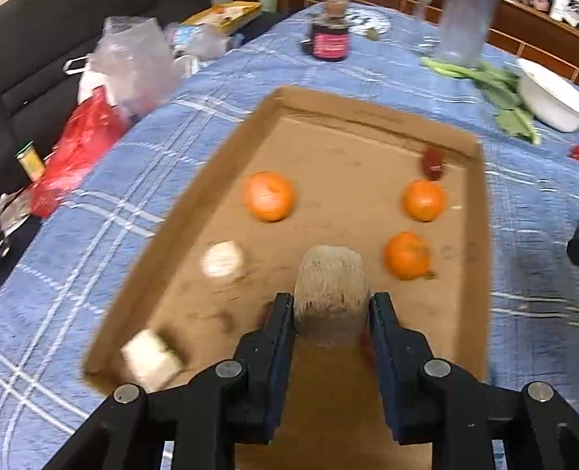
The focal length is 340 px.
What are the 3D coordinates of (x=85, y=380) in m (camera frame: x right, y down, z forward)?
(-0.110, 0.078, 0.147)

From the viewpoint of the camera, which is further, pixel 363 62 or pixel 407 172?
pixel 363 62

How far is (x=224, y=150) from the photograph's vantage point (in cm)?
25.9

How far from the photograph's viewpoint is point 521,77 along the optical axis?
36.5 centimetres

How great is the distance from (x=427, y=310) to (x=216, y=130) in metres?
0.249

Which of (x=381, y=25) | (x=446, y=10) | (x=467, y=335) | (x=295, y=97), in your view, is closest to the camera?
(x=467, y=335)

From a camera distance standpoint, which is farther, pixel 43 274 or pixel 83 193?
pixel 83 193

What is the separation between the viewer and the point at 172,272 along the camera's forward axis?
0.740ft

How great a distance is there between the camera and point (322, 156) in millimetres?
302

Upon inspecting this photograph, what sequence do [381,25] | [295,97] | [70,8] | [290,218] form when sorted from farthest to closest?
1. [70,8]
2. [381,25]
3. [295,97]
4. [290,218]

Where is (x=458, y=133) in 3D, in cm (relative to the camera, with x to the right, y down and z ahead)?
(15.5, -9.3, 27.8)

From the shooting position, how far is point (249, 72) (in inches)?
15.03

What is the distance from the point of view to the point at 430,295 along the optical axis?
22.0 cm

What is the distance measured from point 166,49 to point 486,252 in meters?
0.788

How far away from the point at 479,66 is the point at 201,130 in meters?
0.433

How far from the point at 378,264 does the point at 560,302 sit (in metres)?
0.162

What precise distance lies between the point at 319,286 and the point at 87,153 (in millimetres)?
637

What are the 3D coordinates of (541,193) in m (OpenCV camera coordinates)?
(0.260, -0.040, 0.285)

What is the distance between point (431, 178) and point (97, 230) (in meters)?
0.285

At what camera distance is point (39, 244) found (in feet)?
0.741

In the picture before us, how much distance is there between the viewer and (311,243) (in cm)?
24.4

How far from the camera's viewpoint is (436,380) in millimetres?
68

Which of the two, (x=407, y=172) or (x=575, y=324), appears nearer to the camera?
(x=575, y=324)
